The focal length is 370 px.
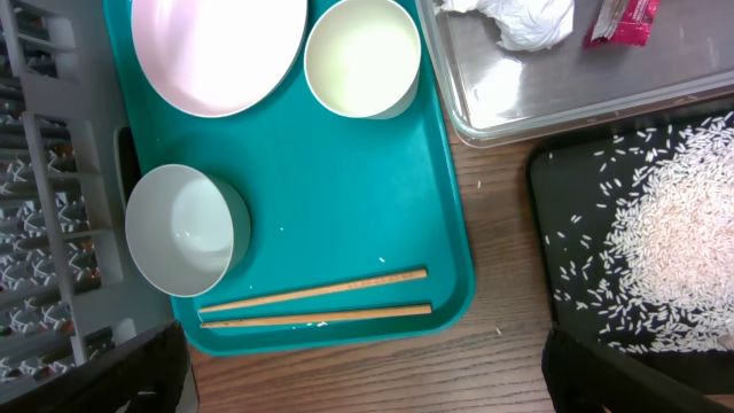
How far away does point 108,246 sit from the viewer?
343mm

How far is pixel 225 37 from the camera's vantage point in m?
0.352

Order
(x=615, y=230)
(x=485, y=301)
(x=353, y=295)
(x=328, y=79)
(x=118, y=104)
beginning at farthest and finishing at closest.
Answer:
(x=118, y=104) > (x=353, y=295) > (x=485, y=301) > (x=615, y=230) > (x=328, y=79)

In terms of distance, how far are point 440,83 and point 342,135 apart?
9.5cm

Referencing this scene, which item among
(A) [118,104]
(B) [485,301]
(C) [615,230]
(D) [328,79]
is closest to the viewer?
(D) [328,79]

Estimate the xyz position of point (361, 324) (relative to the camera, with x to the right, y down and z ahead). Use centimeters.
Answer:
(-0.2, 10.8, 33.8)

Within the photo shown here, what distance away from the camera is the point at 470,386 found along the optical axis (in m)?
0.324

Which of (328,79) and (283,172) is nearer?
(328,79)

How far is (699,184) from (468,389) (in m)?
0.238

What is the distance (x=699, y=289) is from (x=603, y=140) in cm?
12.6

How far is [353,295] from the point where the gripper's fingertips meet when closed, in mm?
252

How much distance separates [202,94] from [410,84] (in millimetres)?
227

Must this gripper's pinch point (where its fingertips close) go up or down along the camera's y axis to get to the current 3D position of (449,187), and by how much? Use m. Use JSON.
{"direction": "up", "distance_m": 0.049}

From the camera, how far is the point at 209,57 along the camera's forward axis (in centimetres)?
35.8

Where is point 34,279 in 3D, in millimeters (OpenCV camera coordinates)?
(-265, 60, 297)

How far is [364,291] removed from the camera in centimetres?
33.9

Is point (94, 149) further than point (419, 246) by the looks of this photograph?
Yes

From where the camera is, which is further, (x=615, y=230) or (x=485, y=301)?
(x=485, y=301)

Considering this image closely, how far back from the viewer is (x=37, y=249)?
0.299 metres

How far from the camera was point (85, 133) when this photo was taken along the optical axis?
0.339 metres

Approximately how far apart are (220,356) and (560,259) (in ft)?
1.134

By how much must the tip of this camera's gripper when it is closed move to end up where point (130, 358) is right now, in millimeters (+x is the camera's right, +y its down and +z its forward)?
(-46, -4, -22)

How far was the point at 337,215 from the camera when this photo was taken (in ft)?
1.115

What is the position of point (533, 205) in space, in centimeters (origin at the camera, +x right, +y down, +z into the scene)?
(13.5, 0.1, 29.5)

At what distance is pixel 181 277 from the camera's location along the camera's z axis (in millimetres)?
362

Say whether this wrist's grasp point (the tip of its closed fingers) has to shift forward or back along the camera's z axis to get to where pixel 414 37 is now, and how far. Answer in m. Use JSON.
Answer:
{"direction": "forward", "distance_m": 0.135}

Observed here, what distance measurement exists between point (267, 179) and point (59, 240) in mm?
177
